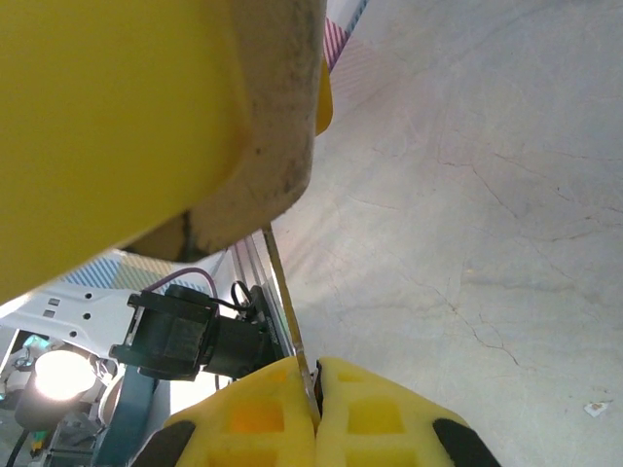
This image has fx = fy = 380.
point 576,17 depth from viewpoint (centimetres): 23.7
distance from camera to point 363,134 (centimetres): 42.0
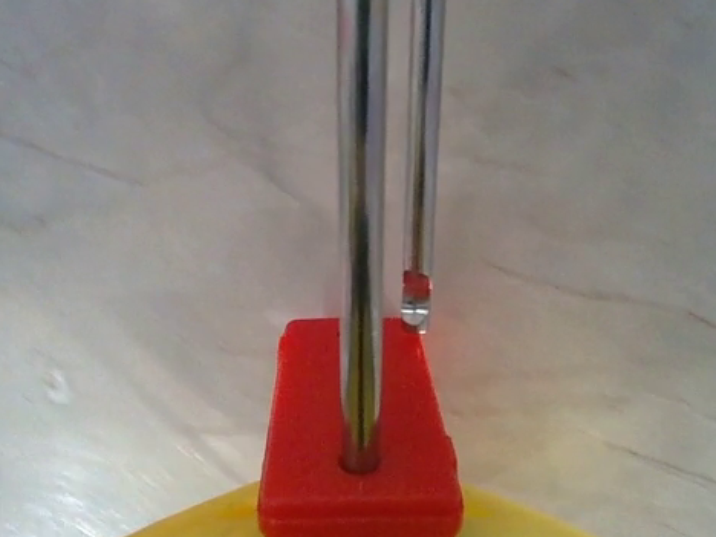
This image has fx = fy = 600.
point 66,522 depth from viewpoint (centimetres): 14.1
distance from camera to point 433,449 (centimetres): 6.7
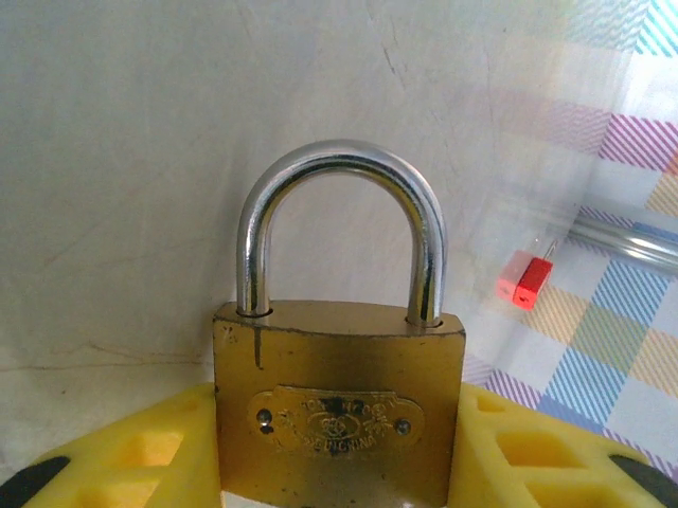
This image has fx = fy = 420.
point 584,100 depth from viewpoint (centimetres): 31.2
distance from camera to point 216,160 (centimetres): 6.9
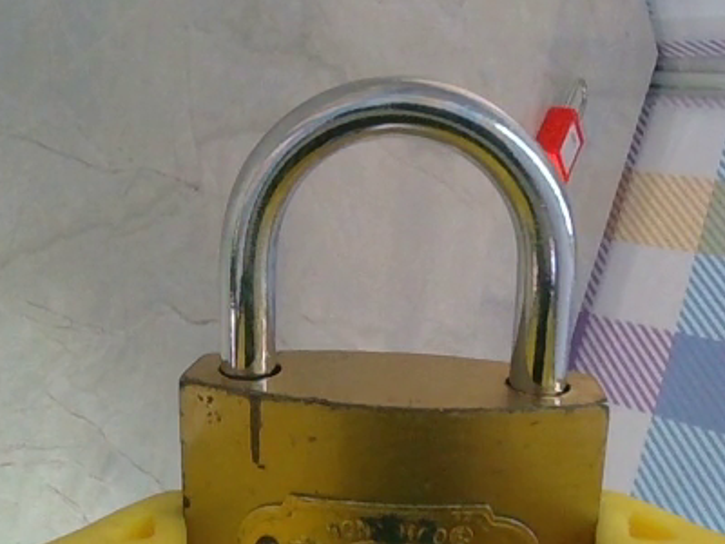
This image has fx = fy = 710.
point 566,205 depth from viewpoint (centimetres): 7.3
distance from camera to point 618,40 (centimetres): 63.7
